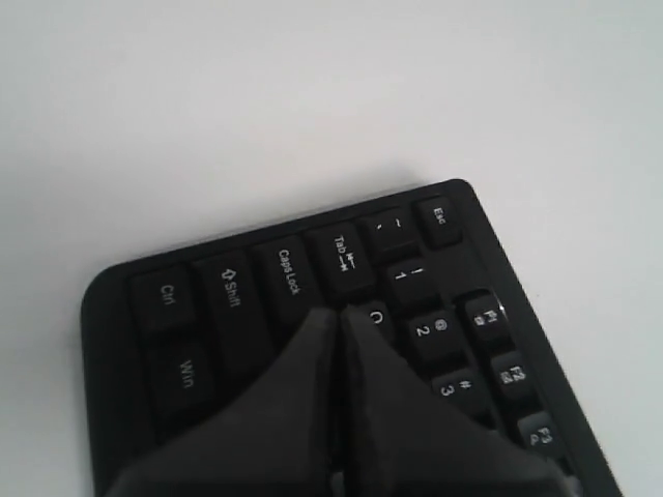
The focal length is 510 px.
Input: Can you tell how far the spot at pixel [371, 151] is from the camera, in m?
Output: approx. 0.208 m
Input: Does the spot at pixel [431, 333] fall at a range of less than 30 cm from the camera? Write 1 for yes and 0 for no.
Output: 1
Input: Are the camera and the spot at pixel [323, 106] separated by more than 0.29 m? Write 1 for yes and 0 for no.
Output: 0
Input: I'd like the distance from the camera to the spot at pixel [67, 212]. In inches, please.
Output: approx. 7.0 in
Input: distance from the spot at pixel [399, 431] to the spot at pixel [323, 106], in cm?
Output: approx. 16.8 cm
